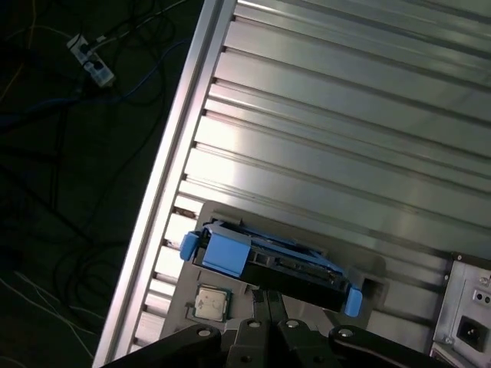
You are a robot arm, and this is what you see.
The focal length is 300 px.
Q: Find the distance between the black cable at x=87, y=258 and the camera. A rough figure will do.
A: Seen from the camera, the black cable at x=87, y=258 lies at a depth of 46 inches.
